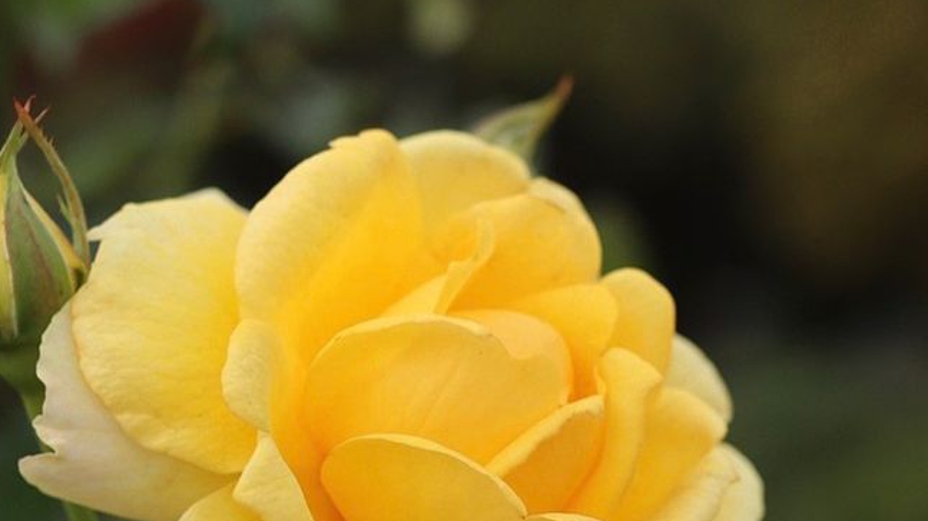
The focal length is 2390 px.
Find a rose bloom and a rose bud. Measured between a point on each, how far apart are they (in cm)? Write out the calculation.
Rose bloom: pixel (400, 480), depth ≈ 30.2 cm
Rose bud: pixel (15, 259), depth ≈ 30.3 cm
Offset across the image ≈ 5.6 cm
Depth offset = 30.3 - 30.2 = 0.1 cm
Straight-line distance = sqrt(offset across the image^2 + depth offset^2) = sqrt(5.6^2 + 0.1^2) = 5.6 cm
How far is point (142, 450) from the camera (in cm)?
30.5
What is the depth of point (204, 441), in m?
0.305
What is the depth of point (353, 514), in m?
0.312
